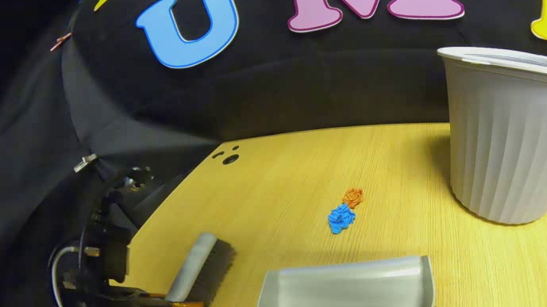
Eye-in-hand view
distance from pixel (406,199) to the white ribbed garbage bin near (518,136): 0.217 meters
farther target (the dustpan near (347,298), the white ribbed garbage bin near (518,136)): the dustpan
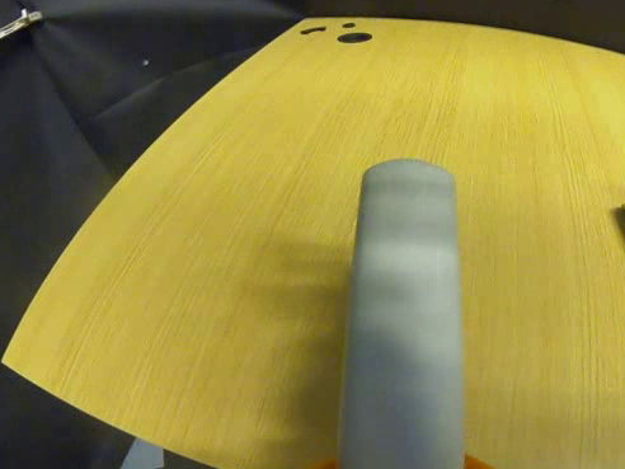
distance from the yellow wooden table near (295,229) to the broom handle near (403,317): 0.199 meters
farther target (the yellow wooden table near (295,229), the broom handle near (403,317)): the yellow wooden table
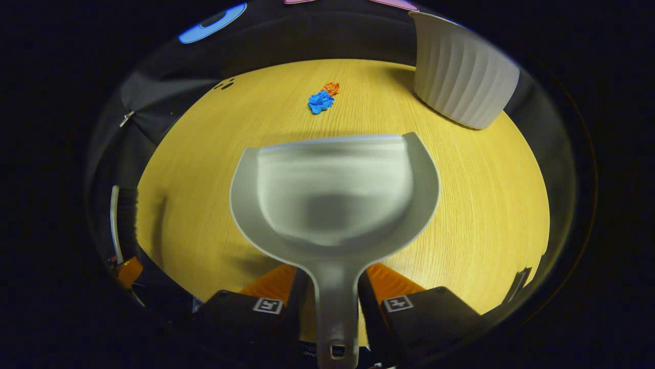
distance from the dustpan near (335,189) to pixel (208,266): 0.190 meters
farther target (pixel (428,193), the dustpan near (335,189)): the dustpan near (335,189)
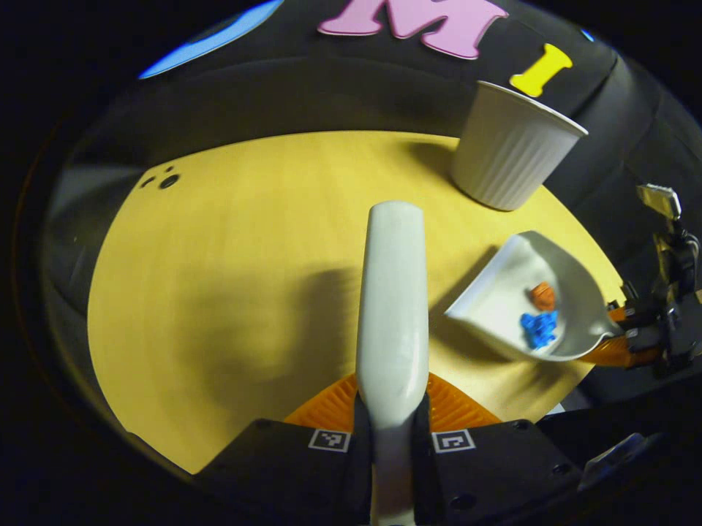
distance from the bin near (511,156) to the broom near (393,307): 0.302 meters
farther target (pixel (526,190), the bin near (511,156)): pixel (526,190)
